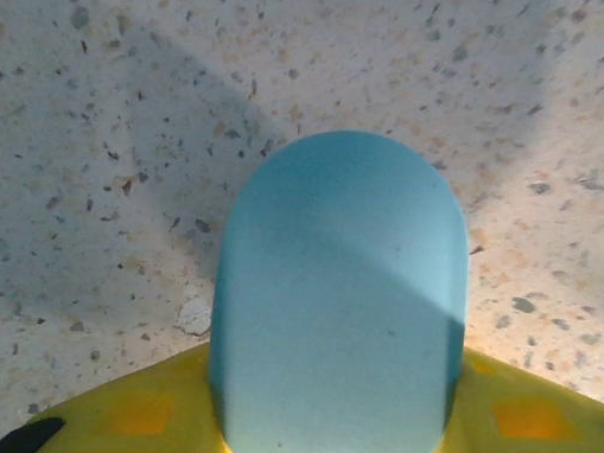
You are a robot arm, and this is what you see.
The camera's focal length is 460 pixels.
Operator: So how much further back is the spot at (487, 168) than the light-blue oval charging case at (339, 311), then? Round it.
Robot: About 3cm
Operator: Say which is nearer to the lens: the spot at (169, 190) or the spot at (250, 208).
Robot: The spot at (250, 208)
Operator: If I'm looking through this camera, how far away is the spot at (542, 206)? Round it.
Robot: About 10cm
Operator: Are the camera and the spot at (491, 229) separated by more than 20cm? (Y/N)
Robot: N
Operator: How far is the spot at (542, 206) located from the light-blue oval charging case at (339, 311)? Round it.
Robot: About 6cm
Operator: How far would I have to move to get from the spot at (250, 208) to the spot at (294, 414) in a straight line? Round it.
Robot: About 3cm
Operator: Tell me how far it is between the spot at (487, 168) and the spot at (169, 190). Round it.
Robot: About 7cm
